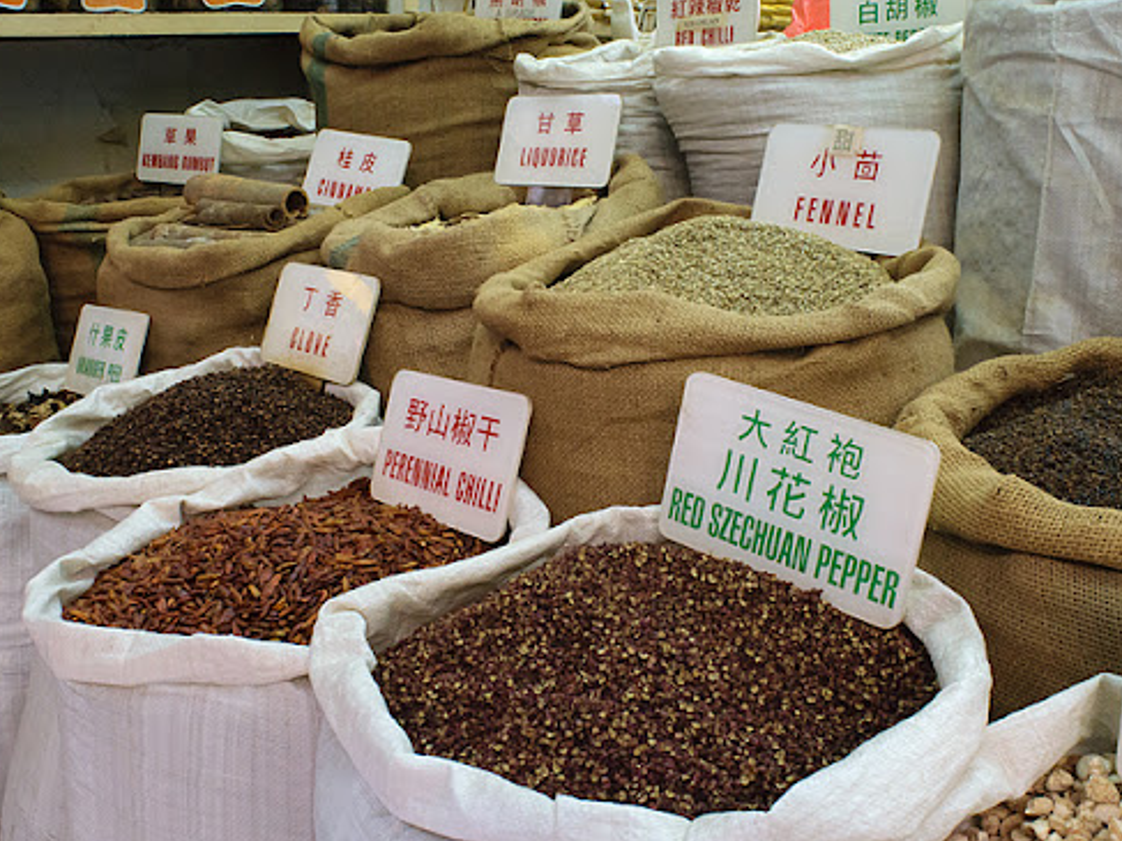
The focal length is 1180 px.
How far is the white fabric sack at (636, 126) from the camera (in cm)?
180.2
